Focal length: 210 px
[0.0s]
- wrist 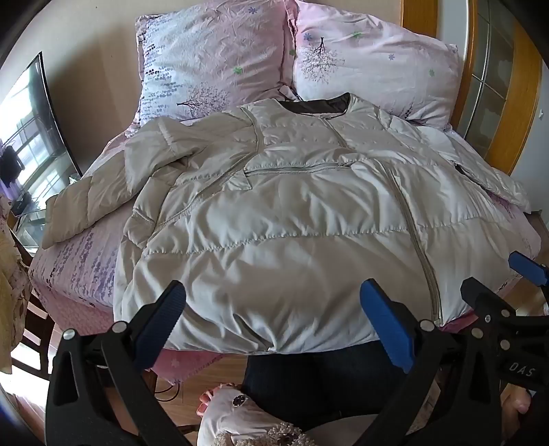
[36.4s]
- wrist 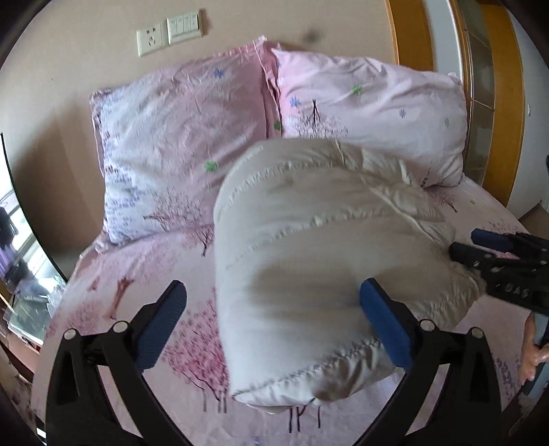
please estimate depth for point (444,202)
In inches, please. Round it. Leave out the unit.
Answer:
15
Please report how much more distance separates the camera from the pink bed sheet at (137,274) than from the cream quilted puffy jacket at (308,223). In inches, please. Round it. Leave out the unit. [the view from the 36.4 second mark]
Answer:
7
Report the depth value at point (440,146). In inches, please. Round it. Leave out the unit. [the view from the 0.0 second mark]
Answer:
15
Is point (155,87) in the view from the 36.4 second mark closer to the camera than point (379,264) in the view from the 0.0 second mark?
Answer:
No
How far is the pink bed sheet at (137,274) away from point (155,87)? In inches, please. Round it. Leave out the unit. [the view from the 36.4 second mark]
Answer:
15
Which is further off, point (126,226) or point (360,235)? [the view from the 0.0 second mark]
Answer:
point (126,226)
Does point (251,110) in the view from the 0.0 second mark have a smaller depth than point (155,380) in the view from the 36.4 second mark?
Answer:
No
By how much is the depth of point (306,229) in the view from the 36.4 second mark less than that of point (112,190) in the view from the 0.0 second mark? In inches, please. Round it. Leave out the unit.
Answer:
4
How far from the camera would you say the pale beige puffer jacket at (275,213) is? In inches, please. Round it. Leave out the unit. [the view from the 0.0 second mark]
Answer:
7
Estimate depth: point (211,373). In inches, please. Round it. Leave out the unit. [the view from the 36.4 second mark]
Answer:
8
